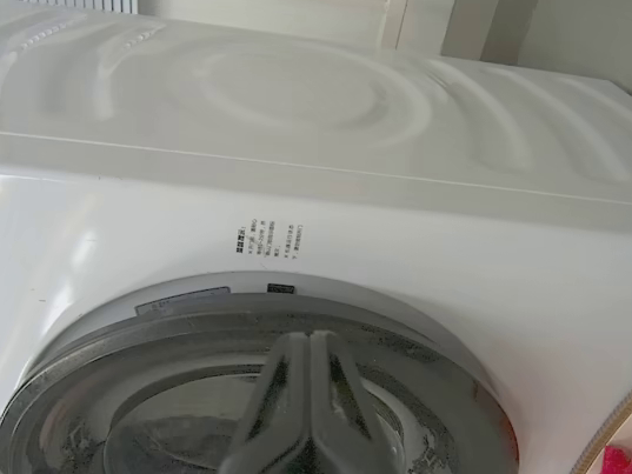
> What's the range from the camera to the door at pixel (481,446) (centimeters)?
Estimated at 47.5 centimeters.
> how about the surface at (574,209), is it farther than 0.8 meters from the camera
no
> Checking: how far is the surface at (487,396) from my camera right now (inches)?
Approximately 17.8 inches.
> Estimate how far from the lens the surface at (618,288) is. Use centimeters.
It's about 45.4 centimeters away.
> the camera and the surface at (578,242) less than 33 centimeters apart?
no
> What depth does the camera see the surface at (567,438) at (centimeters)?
53.1 centimeters from the camera.
